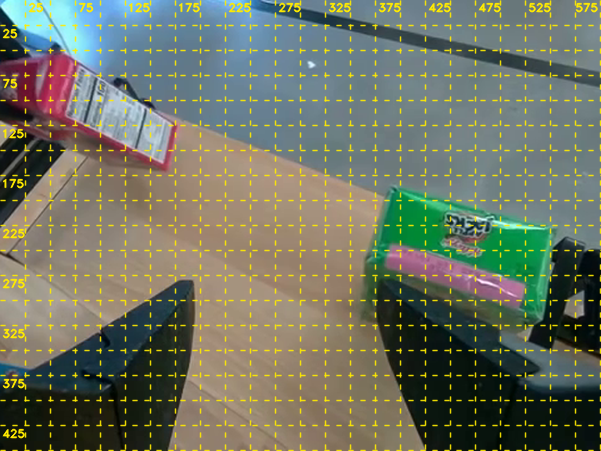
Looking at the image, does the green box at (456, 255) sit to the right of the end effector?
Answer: yes
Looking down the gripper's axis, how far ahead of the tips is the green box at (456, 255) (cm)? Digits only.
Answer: 6.1
